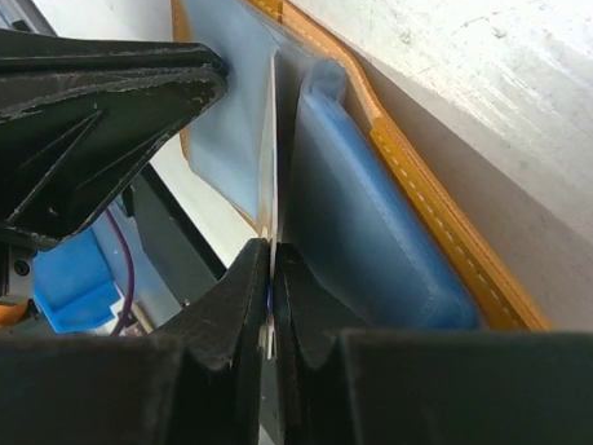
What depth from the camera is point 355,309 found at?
0.123 m

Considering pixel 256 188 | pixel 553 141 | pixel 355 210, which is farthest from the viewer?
pixel 256 188

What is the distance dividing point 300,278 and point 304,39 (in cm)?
5.8

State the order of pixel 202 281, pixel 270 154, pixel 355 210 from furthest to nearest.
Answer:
1. pixel 202 281
2. pixel 270 154
3. pixel 355 210

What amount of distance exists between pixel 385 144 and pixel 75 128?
0.094m

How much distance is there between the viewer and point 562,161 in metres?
0.084

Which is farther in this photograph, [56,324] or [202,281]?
[56,324]

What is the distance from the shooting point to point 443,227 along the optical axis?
10.0 cm

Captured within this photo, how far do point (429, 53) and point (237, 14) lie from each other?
6.5 cm

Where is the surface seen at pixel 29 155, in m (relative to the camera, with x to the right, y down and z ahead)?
(-0.081, -0.020, 0.151)

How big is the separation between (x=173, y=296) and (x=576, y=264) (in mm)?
399

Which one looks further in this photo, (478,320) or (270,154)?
(270,154)

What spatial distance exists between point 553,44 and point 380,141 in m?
0.040

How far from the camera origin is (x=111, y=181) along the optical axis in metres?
0.169

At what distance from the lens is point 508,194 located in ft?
0.319

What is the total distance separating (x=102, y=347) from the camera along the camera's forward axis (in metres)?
0.033

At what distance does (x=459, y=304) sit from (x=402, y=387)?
6.7 cm

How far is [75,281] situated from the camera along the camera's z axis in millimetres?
774

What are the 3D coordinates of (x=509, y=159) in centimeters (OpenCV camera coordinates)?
(3.9, -1.1, 9.3)

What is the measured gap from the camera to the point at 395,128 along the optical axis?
0.108 metres

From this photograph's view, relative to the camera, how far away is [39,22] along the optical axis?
38.8cm

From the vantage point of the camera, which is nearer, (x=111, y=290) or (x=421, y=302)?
(x=421, y=302)

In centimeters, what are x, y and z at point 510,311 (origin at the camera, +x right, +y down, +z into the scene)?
(4.0, 1.6, 9.6)
